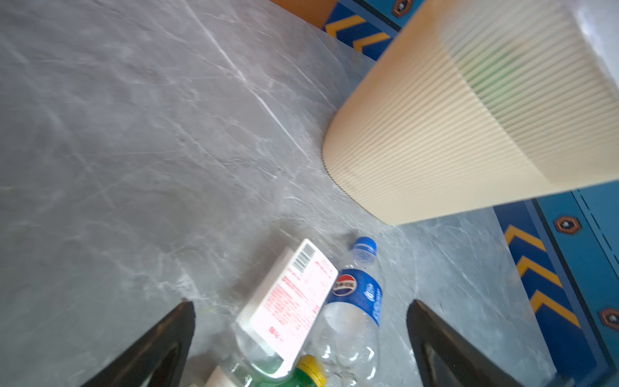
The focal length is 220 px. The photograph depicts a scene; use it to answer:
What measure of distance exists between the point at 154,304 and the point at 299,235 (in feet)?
0.522

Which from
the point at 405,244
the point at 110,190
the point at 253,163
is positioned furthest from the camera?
the point at 405,244

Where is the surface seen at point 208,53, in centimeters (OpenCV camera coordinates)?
(-13.2, -18.1, 30.6)

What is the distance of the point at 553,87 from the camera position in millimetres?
150

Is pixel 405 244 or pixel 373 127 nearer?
pixel 373 127

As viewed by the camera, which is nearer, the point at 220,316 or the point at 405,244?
the point at 220,316

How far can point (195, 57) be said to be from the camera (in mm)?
294

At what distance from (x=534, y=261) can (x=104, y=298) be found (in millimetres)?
895

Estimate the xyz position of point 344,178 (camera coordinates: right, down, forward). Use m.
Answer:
(0.064, -0.016, 0.325)

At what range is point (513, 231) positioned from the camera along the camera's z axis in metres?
0.628

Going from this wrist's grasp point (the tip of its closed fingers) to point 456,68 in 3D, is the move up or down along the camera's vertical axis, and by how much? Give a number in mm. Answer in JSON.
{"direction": "up", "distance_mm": 144}

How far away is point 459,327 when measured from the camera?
37.4cm

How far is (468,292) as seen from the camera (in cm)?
42.1

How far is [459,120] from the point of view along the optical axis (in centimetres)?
19.3

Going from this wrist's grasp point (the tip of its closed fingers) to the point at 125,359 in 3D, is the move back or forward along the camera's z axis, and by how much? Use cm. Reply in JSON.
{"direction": "back", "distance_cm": 2.9}

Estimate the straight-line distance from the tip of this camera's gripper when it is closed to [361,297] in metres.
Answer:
0.147

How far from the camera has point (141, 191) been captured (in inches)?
8.34

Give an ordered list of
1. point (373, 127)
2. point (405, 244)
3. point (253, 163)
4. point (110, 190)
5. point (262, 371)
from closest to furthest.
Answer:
point (262, 371) < point (110, 190) < point (373, 127) < point (253, 163) < point (405, 244)

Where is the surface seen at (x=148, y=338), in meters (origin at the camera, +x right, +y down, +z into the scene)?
(-0.051, 0.047, 0.073)

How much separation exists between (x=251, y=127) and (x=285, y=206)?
0.372ft

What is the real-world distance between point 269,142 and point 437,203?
0.781 feet

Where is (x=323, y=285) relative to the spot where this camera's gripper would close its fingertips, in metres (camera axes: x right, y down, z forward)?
(0.023, 0.041, 0.130)

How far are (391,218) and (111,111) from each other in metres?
0.381

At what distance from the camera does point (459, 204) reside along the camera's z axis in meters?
0.270

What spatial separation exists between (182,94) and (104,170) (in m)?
0.118

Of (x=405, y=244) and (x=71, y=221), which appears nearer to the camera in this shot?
(x=71, y=221)

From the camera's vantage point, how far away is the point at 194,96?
0.274 m
